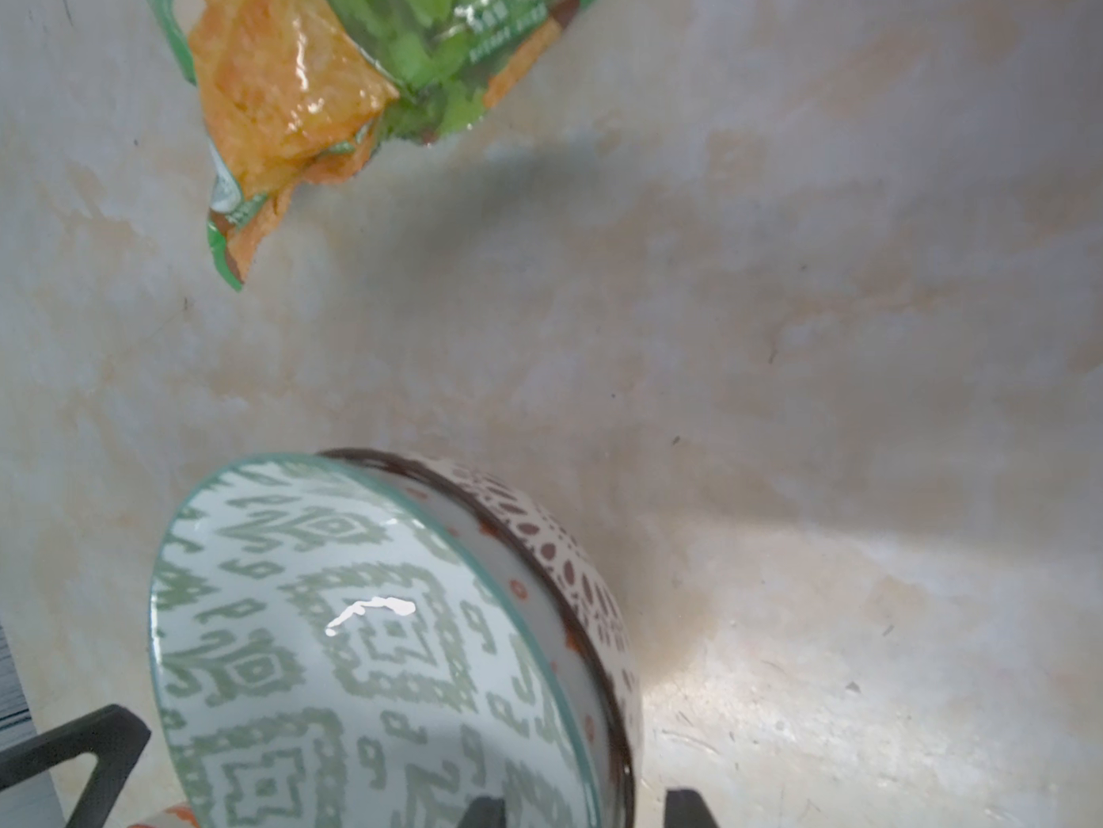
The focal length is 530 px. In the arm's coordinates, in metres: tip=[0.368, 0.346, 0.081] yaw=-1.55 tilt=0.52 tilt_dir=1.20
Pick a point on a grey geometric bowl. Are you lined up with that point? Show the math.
Grey geometric bowl: at (331, 655)
Going straight down, the gripper lands at: (686, 629)
Offset right in the image: about -0.076 m
Offset up in the image: about 0.001 m
Image right, in the arm's axes = (cos(yaw), sin(yaw)) = (cos(-1.55), sin(-1.55)) = (0.021, -1.000)
Image up, in the arm's axes = (-sin(yaw), cos(yaw)) = (1.000, 0.021)
Move = offset right * image right + offset up * image up = -0.076 * (0.021, -1.000) + 0.001 * (1.000, 0.021) = (-0.001, 0.076) m
Target = tip + move = (0.368, 0.346) + (-0.001, 0.076) = (0.367, 0.422) m
Distance to move = sqrt((-0.001)^2 + 0.076^2) = 0.076 m
Lined up (within 0.02 m)? 0.076 >= 0.02, so no
